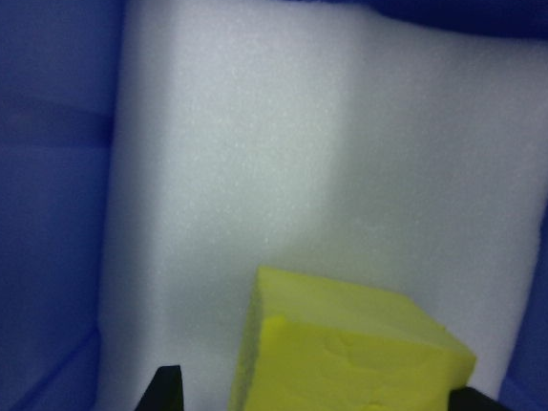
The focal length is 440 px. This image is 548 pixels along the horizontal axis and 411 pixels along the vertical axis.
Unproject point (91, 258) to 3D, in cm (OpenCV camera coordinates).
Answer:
(-6.6, 1.9, 16.0)

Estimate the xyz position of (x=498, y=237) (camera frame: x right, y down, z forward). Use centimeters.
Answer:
(8.9, 1.3, 17.3)

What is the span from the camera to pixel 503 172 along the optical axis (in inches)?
6.68

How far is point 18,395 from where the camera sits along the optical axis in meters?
0.121

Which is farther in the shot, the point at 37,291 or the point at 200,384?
the point at 200,384

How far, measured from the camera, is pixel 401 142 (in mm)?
168

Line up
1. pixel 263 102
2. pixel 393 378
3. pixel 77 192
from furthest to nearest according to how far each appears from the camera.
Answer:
pixel 263 102 > pixel 77 192 > pixel 393 378

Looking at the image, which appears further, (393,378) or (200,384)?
(200,384)

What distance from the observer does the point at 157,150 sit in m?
0.165

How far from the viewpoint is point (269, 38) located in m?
0.162

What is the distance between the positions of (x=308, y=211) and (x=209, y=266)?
0.044 metres

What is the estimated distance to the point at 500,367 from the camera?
18.1cm

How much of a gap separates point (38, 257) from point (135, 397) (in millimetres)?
82

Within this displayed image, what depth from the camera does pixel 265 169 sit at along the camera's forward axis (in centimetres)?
16.8

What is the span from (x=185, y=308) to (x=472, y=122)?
131mm

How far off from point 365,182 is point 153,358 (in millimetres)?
109

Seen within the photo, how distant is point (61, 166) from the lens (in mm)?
131

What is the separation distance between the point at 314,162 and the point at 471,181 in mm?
61

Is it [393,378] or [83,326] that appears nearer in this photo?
[393,378]

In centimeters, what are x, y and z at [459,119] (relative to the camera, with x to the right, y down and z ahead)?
(7.0, -3.2, 16.7)

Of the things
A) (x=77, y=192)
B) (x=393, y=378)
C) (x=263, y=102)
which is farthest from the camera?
(x=263, y=102)

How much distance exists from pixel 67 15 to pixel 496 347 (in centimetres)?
19.4

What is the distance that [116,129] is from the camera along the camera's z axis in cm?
16.4
